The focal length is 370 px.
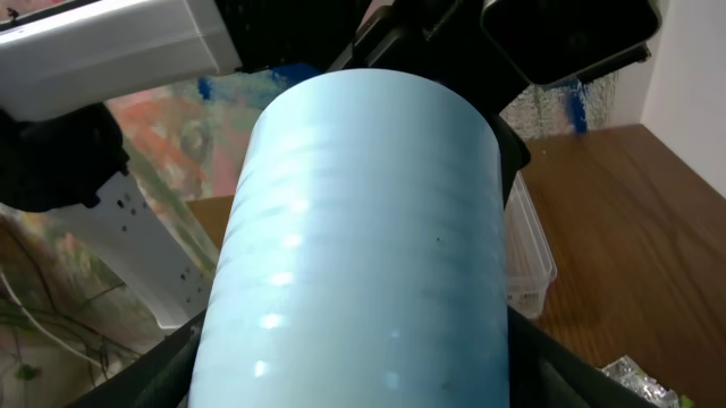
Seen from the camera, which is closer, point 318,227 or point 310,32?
point 318,227

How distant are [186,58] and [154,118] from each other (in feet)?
2.903

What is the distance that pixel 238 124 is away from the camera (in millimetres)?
951

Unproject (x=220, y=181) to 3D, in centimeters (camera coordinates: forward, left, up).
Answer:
(106.8, 40.3, 5.9)

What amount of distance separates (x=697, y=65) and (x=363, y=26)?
2.474 ft

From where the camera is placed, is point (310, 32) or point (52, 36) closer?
point (310, 32)

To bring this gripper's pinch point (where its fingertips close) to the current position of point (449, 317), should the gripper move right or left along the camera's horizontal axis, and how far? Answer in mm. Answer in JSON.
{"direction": "right", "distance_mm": 17}

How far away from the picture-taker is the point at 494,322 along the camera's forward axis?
77 mm

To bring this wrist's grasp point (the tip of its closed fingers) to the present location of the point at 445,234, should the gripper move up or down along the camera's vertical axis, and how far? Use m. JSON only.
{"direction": "up", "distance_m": 0.028}

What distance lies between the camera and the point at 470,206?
8.1cm

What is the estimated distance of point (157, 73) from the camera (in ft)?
0.746

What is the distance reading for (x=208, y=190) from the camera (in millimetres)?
1094

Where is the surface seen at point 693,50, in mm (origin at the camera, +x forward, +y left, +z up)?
(621, -568, 258)

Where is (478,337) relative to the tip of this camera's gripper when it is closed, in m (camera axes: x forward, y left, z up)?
(-0.023, -0.023, 0.008)

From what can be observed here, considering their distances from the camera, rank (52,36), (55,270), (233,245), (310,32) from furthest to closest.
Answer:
(55,270), (52,36), (310,32), (233,245)

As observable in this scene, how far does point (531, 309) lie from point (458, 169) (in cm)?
48.0

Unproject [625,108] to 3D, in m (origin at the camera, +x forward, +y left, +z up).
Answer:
(0.785, -0.572, 0.202)

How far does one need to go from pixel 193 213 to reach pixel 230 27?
1.035m

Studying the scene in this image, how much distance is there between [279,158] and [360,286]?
0.037m

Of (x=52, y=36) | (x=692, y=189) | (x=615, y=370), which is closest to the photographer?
(x=52, y=36)

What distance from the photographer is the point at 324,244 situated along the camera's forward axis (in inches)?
2.79

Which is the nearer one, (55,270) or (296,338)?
(296,338)

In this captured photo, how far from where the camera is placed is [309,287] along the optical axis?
0.222 ft

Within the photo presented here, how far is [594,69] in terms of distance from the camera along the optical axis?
0.131m

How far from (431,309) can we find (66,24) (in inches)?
10.40

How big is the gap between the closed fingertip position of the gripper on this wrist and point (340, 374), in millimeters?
35

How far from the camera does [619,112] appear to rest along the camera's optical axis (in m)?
0.793
